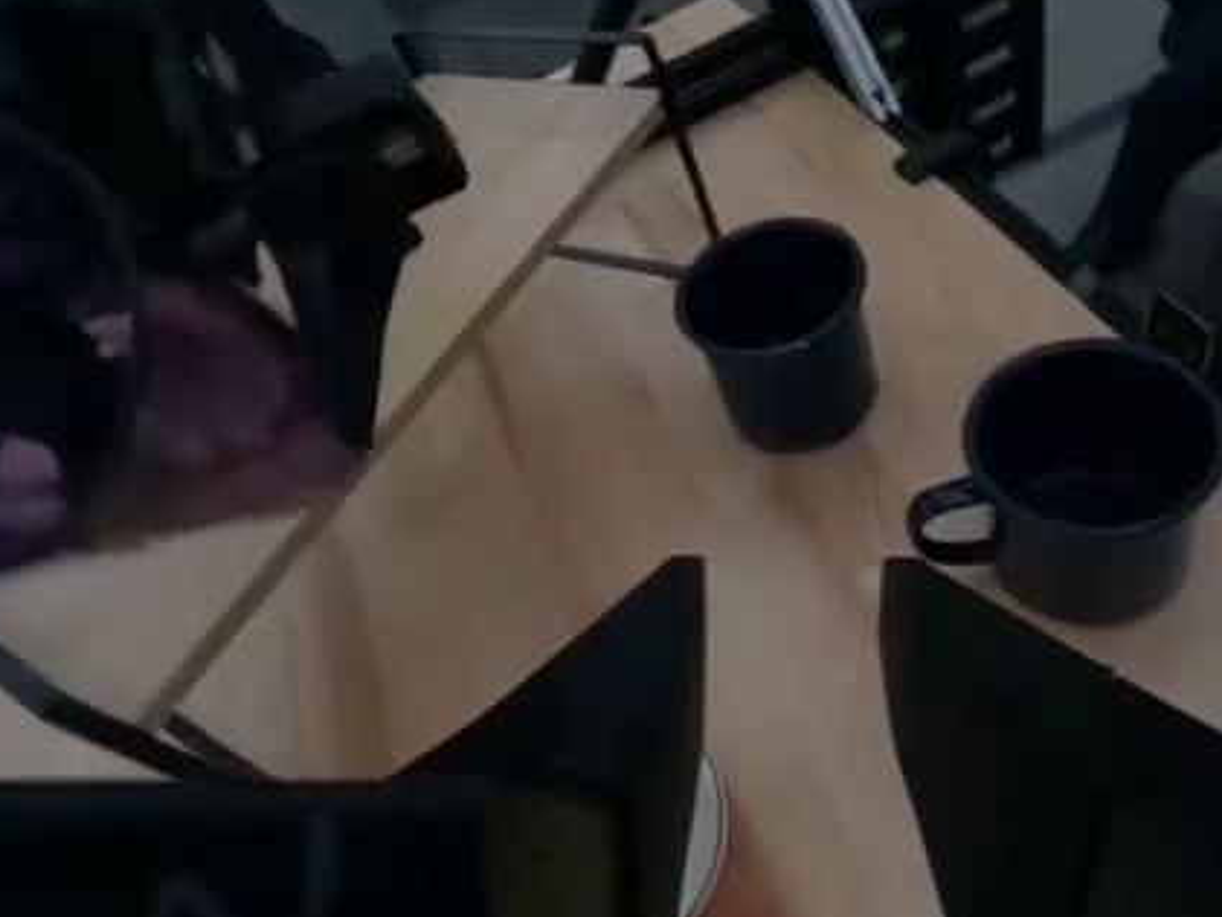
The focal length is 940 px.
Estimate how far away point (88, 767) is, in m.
0.52
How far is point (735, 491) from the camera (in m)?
0.52
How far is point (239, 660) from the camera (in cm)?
54.3
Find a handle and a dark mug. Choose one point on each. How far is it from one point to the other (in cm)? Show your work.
Handle: at (944, 497), depth ≈ 40.5 cm
Dark mug: at (1095, 425), depth ≈ 43.9 cm
Gap in the image plane ≈ 8.5 cm
Depth gap = 43.9 - 40.5 = 3.4 cm
Total distance = sqrt(gap in the image plane^2 + depth gap^2) = sqrt(8.5^2 + 3.4^2) = 9.2 cm
